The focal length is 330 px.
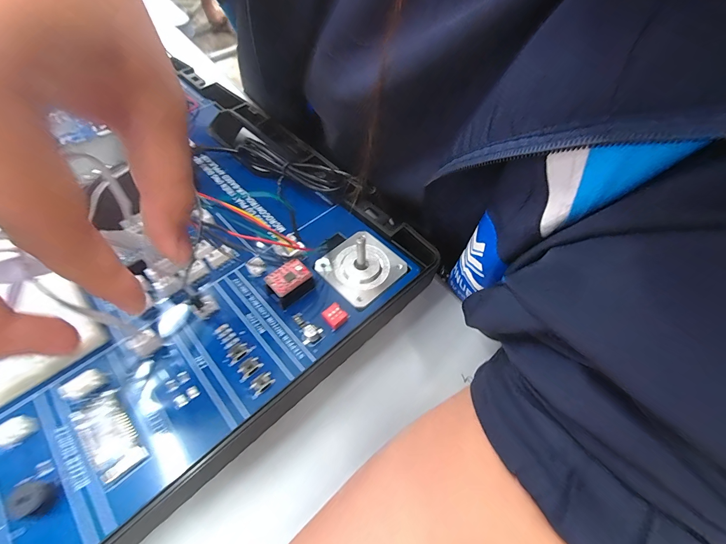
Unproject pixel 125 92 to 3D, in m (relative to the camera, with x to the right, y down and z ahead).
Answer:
(-0.073, -0.055, 0.101)

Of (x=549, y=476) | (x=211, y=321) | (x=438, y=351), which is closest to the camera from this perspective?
(x=549, y=476)

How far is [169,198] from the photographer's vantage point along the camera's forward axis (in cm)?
12.1

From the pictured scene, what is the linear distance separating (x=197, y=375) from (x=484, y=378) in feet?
0.442

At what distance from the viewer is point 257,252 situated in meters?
0.190

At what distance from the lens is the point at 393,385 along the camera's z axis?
190 mm

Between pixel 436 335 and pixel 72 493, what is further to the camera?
pixel 436 335

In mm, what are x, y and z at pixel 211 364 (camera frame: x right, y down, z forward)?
(-73, 45, 159)

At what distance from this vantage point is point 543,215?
131mm

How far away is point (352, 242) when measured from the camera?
0.201 metres

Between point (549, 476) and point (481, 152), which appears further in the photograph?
point (481, 152)

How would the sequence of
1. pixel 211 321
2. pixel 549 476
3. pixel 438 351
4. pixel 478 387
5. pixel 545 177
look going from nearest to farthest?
pixel 549 476
pixel 545 177
pixel 478 387
pixel 211 321
pixel 438 351

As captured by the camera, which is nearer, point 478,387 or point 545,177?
point 545,177

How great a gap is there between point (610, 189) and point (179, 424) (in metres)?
0.192

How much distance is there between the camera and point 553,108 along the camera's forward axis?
0.115 metres

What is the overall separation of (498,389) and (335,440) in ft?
0.302

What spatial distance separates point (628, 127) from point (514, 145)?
3.6 cm

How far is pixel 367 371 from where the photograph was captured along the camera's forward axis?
196 mm

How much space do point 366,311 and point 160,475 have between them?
113mm

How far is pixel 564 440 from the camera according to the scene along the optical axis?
10.5 cm

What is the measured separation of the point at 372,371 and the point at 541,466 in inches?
4.14

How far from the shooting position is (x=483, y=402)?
5.28 inches

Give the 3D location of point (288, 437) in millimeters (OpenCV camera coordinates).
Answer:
(-40, 89, 177)
